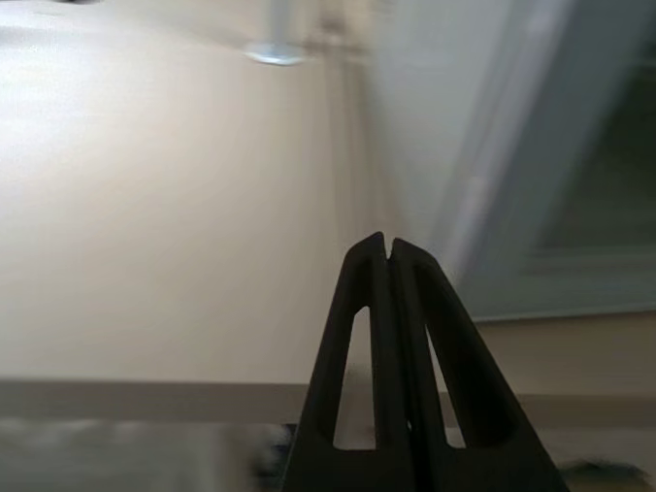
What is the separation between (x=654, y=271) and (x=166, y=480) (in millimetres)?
677

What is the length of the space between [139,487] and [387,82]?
0.640 meters

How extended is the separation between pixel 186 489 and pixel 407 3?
0.685 meters

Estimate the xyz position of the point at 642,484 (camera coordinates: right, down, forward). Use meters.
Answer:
(0.522, 0.396, 1.023)

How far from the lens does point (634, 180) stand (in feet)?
1.581

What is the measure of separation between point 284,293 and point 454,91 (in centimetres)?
23.3

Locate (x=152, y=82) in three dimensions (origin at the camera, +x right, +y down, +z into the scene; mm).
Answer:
(-212, -196, 783)

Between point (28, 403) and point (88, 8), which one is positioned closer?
point (28, 403)

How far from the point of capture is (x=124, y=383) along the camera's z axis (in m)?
0.520

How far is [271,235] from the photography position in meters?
0.640

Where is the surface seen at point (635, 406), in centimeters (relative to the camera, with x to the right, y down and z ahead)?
(29.0, 15.1, 58.7)

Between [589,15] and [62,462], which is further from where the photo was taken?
[62,462]

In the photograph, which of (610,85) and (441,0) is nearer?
(610,85)

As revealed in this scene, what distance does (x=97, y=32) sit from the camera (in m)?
0.841

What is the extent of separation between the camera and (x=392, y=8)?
0.690 m

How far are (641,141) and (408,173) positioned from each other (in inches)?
9.90

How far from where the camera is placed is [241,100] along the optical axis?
0.777 meters

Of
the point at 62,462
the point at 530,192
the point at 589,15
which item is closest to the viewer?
the point at 589,15

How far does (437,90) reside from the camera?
1.851 feet

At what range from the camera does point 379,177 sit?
714 mm

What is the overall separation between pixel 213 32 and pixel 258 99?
15.4 cm

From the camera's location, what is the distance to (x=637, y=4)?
1.200 feet

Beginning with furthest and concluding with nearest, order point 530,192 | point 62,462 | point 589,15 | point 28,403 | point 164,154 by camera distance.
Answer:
1. point 62,462
2. point 164,154
3. point 28,403
4. point 530,192
5. point 589,15
